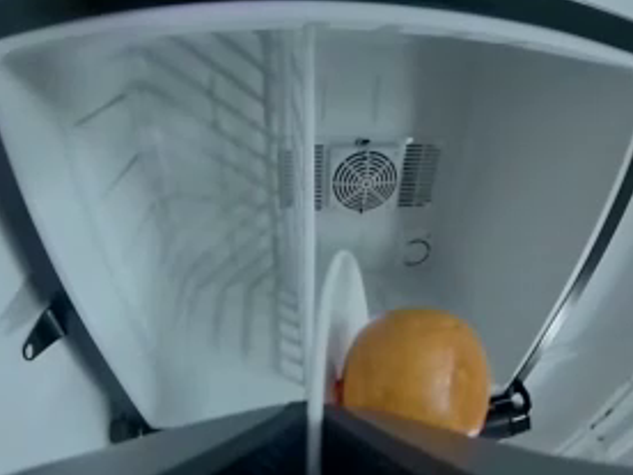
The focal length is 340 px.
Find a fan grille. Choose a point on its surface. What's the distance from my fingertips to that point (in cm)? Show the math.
Where the fingertips would meet: at (343, 396), depth ≈ 11.0 cm
Fan grille: at (363, 182), depth ≈ 41.9 cm
Forward = object depth − fingertip depth = 41.9 − 11.0 = 30.9 cm
Right of the fingertips ≈ 4.6 cm
Down from the fingertips ≈ -12.1 cm
Straight-line distance = √(forward² + right² + down²) = √(30.9² + 4.6² + (-12.1)²) = 33.5 cm
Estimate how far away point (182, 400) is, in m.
0.351
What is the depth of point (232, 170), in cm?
40.0
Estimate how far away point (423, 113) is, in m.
0.387
